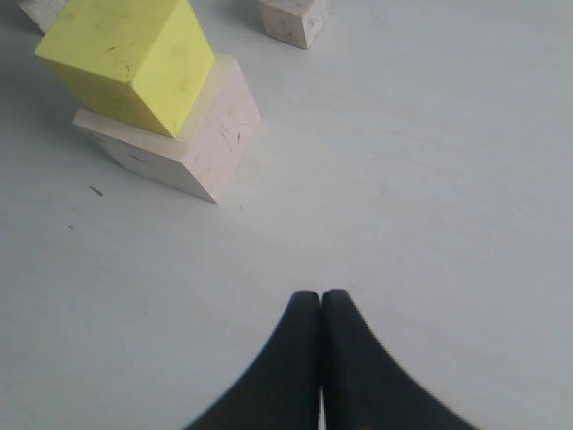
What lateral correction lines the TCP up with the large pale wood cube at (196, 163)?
7.5cm left

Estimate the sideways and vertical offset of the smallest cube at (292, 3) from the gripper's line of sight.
1.5cm left / 7.9cm up

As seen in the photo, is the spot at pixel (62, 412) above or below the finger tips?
below

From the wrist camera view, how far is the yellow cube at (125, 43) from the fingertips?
19.6cm

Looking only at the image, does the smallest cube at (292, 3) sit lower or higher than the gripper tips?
higher

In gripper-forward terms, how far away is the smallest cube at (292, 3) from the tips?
30.2cm

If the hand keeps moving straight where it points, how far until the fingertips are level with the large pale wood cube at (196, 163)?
19.8cm

